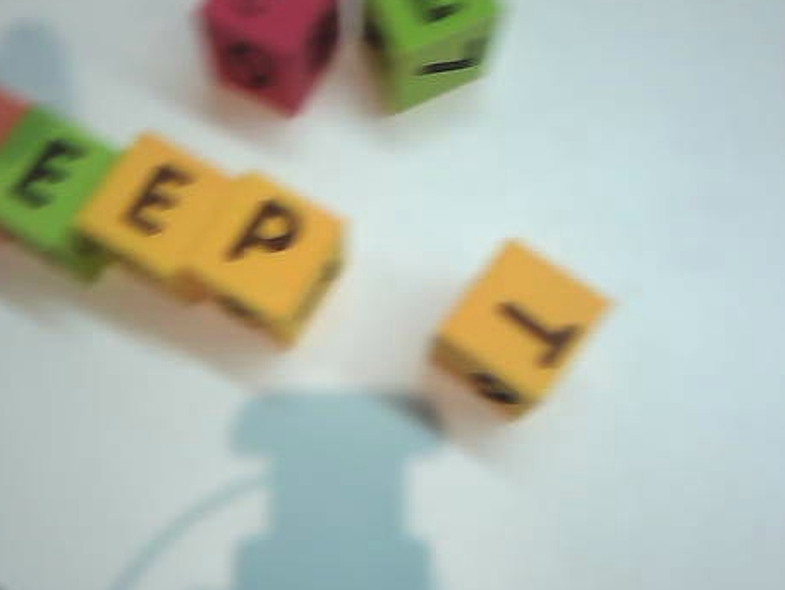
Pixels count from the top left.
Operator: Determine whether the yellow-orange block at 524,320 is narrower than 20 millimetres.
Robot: No
